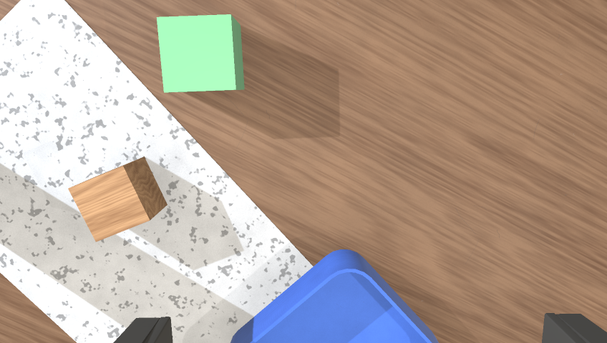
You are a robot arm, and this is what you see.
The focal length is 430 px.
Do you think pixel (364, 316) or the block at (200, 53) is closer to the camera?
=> The block at (200, 53), I think.
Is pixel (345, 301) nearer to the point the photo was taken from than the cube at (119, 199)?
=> no
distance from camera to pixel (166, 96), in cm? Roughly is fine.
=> 34 centimeters.
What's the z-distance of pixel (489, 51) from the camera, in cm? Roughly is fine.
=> Somewhere near 34 centimeters.
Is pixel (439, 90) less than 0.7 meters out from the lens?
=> yes
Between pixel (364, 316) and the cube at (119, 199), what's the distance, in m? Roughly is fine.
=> Close to 0.23 meters.
